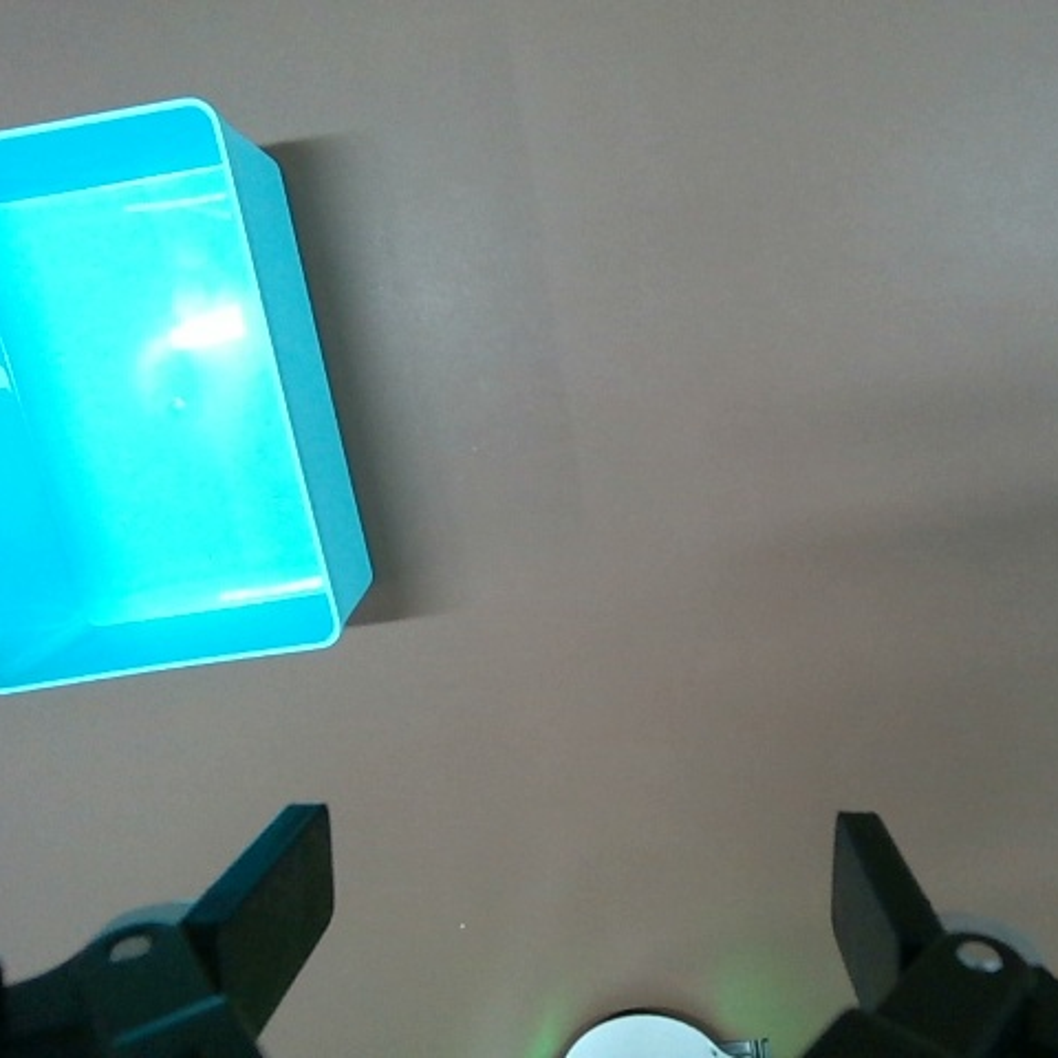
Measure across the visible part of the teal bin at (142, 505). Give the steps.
True span ~ 33.1 cm
Edge pixels: (70, 119), (168, 666)
Apparent span = sqrt((168 - 70)**2 + (666 - 119)**2) = 556 px
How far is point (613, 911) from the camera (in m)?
0.69
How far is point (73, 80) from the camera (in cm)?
54.8
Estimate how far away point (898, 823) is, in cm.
67.1
